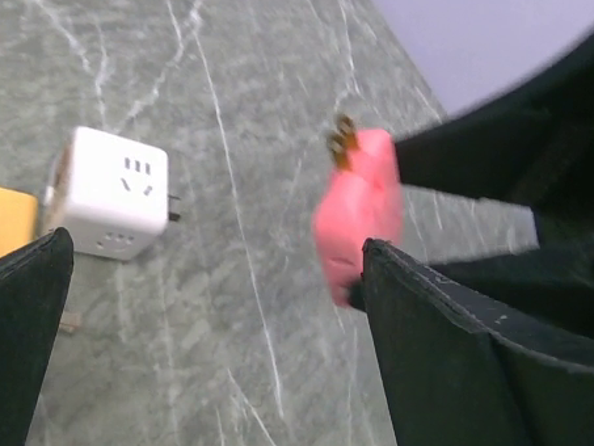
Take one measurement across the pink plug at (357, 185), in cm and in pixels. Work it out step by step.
Physical span ≈ 5.7 cm
Edges: (357, 130), (357, 278)
Span in pixels = 278 − 130 = 148 px
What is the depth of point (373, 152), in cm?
19.8
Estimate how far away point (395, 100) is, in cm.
64.2
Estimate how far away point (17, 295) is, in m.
0.114
